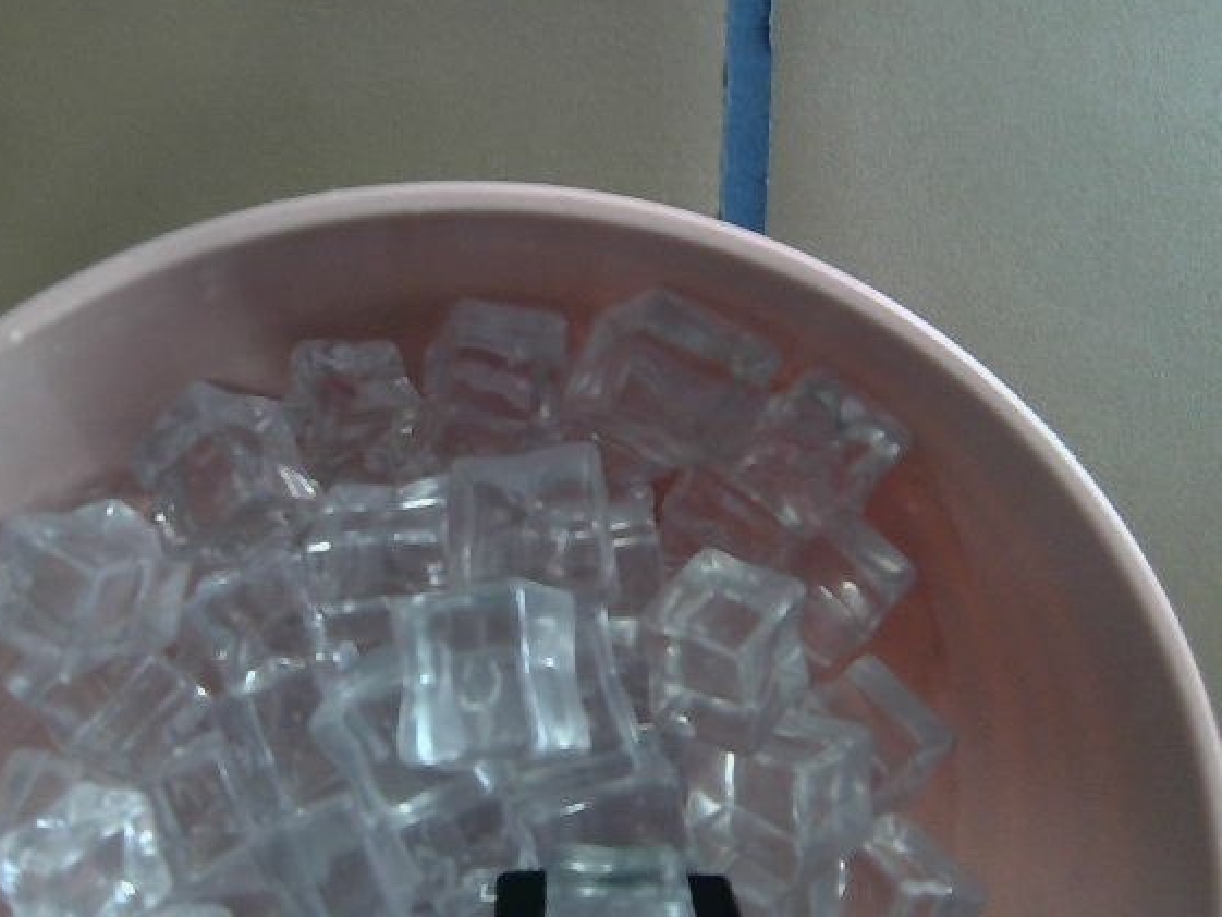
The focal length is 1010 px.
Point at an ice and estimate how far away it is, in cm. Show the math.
Location: (726, 654)
Opposite edges: (720, 551), (729, 747)
Apparent span = √((729 - 720)² + (747 - 551)²) = 196 px
Actual span ≈ 3.2 cm
Depth = focal length · actual span / apparent span = 1010 · 3.2 / 196 = 16.5 cm
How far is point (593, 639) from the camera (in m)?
0.164
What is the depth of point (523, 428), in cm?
16.9
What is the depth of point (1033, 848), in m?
0.164
